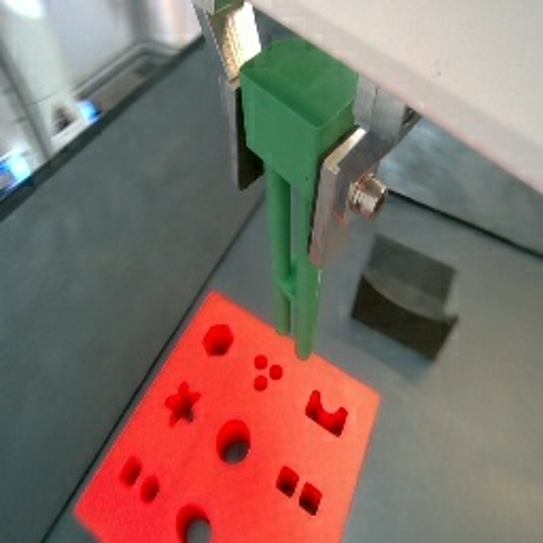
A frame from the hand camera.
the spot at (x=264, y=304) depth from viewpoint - 49.2 centimeters
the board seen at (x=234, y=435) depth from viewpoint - 38.0 centimeters
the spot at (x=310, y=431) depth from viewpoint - 35.0 centimeters
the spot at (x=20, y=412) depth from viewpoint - 34.0 centimeters
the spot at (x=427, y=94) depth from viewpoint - 7.0 centimeters
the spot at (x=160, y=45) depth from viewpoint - 99.6 centimeters
